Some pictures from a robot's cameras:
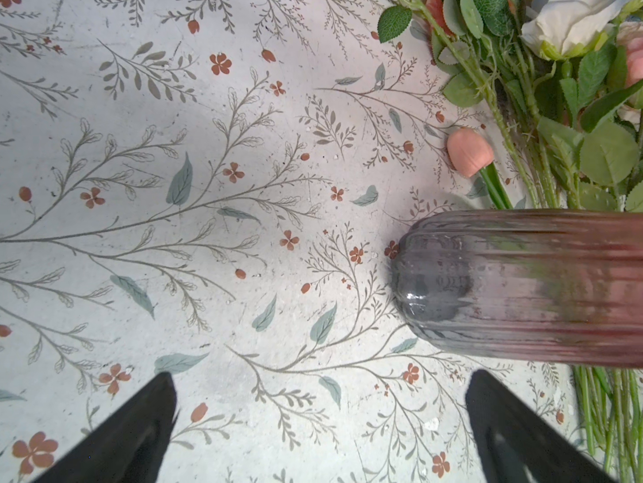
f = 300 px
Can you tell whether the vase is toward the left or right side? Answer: right
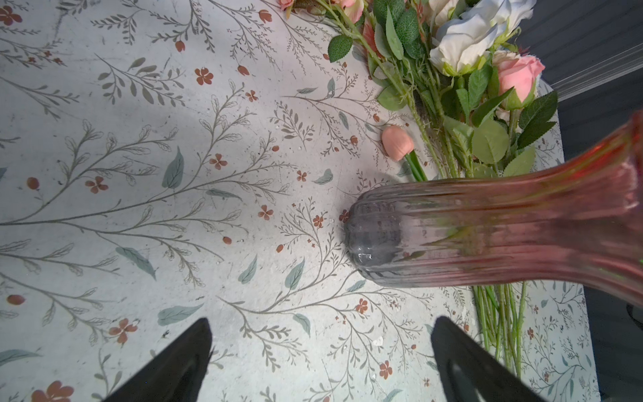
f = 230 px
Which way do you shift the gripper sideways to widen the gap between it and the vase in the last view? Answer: left
